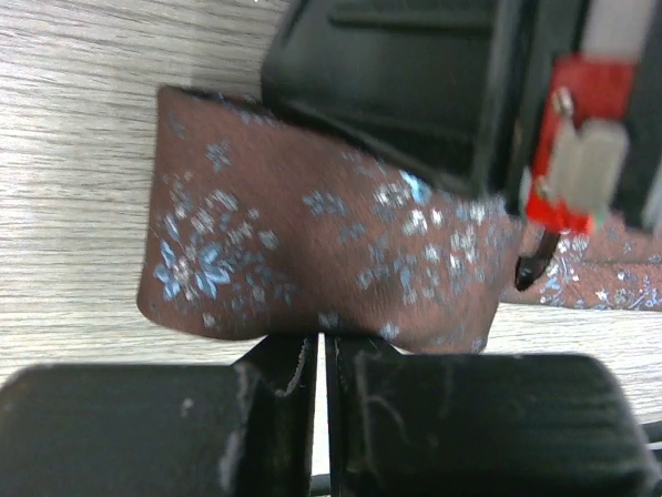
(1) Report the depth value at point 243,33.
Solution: It's roughly 11.8 cm from the lens.
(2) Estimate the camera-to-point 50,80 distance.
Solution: Close to 10.8 cm.
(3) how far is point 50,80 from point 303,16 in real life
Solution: Close to 6.7 cm.
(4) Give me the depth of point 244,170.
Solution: Depth: 8.9 cm.
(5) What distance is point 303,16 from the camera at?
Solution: Estimated at 9.4 cm.
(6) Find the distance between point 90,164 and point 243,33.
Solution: Looks like 5.5 cm.
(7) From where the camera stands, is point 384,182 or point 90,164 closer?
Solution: It's point 384,182.
